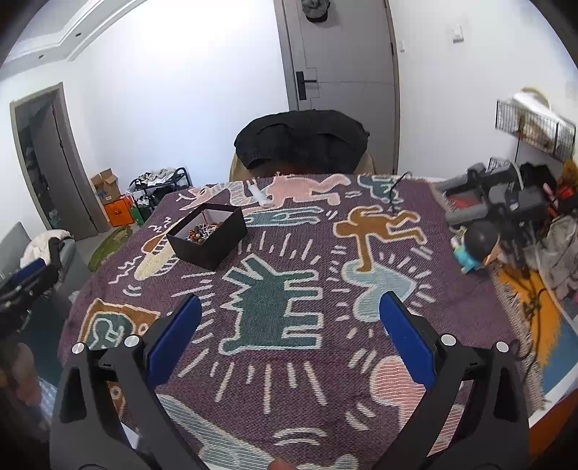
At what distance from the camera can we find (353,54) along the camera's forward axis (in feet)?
3.999

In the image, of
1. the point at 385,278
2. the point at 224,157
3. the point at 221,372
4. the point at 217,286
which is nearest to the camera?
the point at 221,372

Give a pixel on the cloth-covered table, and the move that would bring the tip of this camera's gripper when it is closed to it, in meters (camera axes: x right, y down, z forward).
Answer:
[307, 380], offset (0.018, 0.125, 0.073)

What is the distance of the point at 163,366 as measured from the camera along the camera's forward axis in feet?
0.213

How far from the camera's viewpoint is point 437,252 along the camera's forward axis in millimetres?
322

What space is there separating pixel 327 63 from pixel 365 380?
1.805 meters

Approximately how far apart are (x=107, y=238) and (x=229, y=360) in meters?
2.770

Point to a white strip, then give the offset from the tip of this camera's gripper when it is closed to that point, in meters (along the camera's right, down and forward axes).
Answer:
[258, 195], offset (-0.078, -0.127, 0.420)

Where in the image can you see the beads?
[202, 231]

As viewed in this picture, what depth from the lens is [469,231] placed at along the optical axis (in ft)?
0.839

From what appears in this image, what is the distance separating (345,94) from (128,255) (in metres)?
1.706

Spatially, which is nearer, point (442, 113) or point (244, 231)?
point (244, 231)

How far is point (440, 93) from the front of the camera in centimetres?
81.6

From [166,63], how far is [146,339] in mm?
2162

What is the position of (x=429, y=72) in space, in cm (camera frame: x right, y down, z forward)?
(81.4, -92.6, 84.8)

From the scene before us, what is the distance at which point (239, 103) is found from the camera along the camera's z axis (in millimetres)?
1538

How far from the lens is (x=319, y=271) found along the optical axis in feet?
1.100

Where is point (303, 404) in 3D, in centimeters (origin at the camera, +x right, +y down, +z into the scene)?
(1.5, 17.9, 18.0)

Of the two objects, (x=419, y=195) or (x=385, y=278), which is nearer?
(x=385, y=278)

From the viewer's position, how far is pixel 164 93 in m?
1.448
